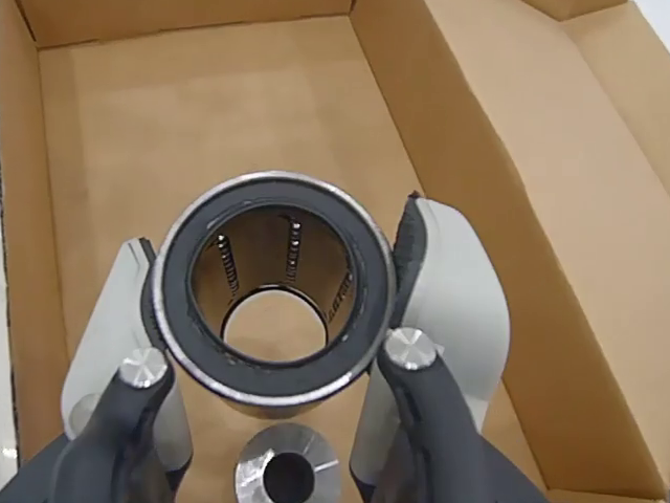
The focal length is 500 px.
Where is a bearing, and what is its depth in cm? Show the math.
Position in the image: (269, 379)
Endpoints: (213, 392), (336, 187)
Size in pixels = sqrt((336 - 213)**2 + (392 - 187)**2) = 239 px
True size ~ 5.2 cm
Distance = focal length * true size / size in pixels = 500 * 5.2 / 239 = 10.9 cm
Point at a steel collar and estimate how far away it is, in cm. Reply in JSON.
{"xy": [287, 483], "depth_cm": 17.2}
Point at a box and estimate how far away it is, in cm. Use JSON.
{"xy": [185, 126], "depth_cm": 28.2}
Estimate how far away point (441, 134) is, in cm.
26.0
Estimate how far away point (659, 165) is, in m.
0.33
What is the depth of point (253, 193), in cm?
11.4
